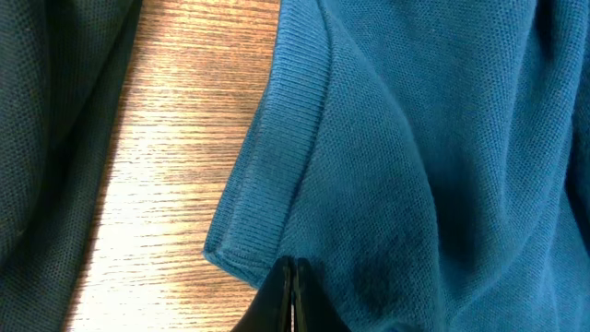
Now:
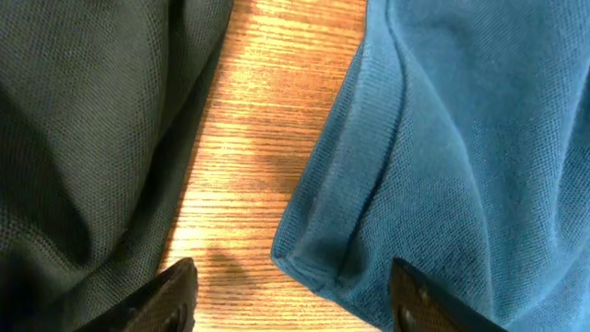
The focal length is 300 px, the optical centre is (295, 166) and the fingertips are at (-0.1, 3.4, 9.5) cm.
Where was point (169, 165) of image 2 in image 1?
[81, 158]
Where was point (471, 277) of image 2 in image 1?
[416, 261]
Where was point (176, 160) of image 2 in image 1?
[90, 153]
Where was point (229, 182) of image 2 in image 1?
[155, 174]
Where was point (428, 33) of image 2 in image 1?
[365, 4]
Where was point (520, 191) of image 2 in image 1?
[467, 169]
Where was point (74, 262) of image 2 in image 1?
out of view
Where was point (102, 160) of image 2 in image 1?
out of view
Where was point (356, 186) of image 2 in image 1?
[282, 170]
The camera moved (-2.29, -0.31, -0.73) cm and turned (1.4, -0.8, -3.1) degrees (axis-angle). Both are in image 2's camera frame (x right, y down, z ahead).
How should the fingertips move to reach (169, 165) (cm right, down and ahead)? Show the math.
In image 1: (81, 158)
Lens distortion: small
Corrected for the turn = (81, 158) rotated by (-1.4, 0.8, 3.1) degrees = (88, 154)
Parallax in x = 88 − 169 = -81 px
Pixels from centre = 88 − 295 = -207 px
Depth = (focal length × move right − pixels from centre × move ahead) / parallax = (300 × (-2.29) − (-207) × (-0.73)) / (-81) = (-687 − 151.11) / (-81) = -838.11 / (-81) = 10.3 cm
Right of the camera = (x − centre x) × depth / focal length = (169 − 295) × 10.3 / 300 = -4.3 cm
Down from the camera = (y − centre y) × depth / focal length = (165 − 166) × 10.3 / 300 = 0.0 cm
From the fingertips = (right, down, depth) − fingertips = (-4.3, 0.0, 10.3) − (-0.1, 3.4, 9.5) = (-4.2, -3.4, 0.8) cm
Would closing now pinch that exact spot? no
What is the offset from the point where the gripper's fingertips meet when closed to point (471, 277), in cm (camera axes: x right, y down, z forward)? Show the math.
In image 1: (416, 261)
Lens distortion: small
Corrected for the turn = (416, 261) rotated by (-1.4, 0.8, 3.1) degrees = (416, 276)
Parallax in x = 416 − 471 = -55 px
Pixels from centre = 416 − 295 = 121 px
Depth = (focal length × move right − pixels from centre × move ahead) / parallax = (300 × (-2.29) − 121 × (-0.73)) / (-55) = (-687 − (-88.33)) / (-55) = -598.67 / (-55) = 10.9 cm
Right of the camera = (x − centre x) × depth / focal length = (471 − 295) × 10.9 / 300 = 6.4 cm
Down from the camera = (y − centre y) × depth / focal length = (277 − 166) × 10.9 / 300 = 4.0 cm
From the fingertips = (right, down, depth) − fingertips = (6.4, 4.0, 10.9) − (-0.1, 3.4, 9.5) = (6.5, 0.6, 1.4) cm
Would closing now pinch that exact spot? no
